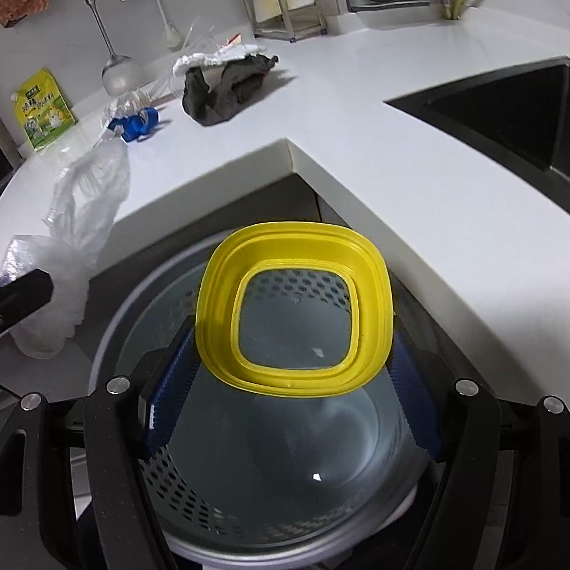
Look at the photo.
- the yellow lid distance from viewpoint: 13.7 cm
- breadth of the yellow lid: 7.3 cm
